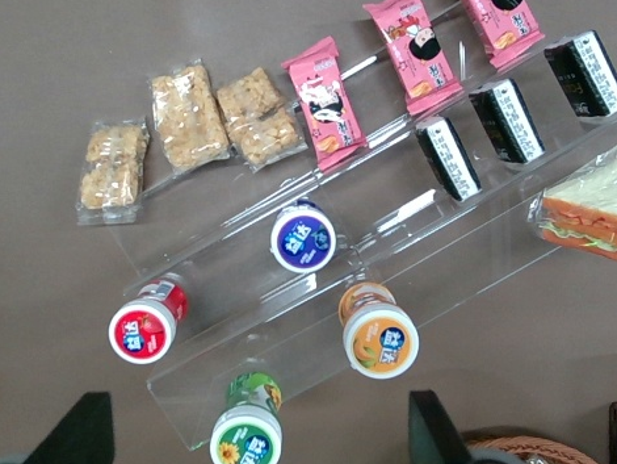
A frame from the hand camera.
Q1. The green gum at (248, 439): less than 50 cm from camera? (yes/no)
A1. Yes

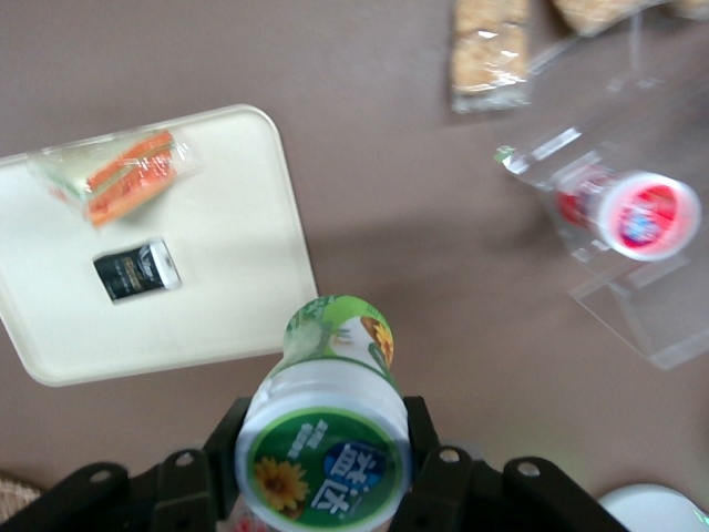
Q2. The green gum at (330, 420): less than 22 cm from camera? (yes/no)
A2. Yes

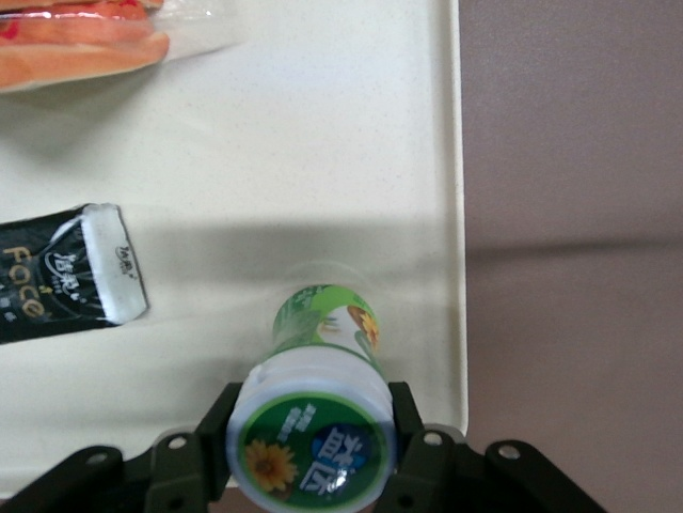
Q3. The green gum at (321, 399): less than 5.2 cm from camera? (yes/no)
A3. No

